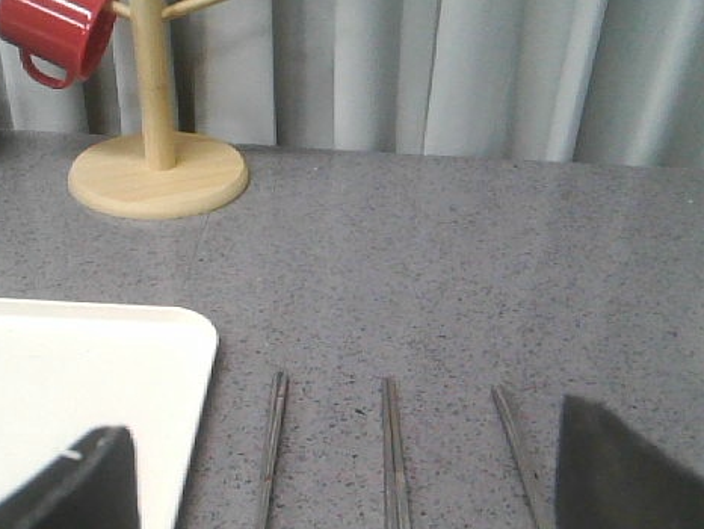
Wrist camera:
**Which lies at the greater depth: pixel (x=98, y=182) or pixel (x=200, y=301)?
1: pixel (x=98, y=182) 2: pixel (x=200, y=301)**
1: pixel (x=98, y=182)

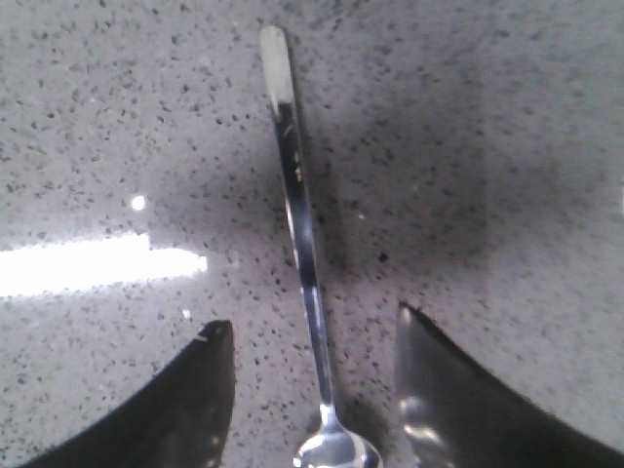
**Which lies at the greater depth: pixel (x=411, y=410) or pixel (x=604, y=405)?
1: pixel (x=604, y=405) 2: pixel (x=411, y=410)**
1: pixel (x=604, y=405)

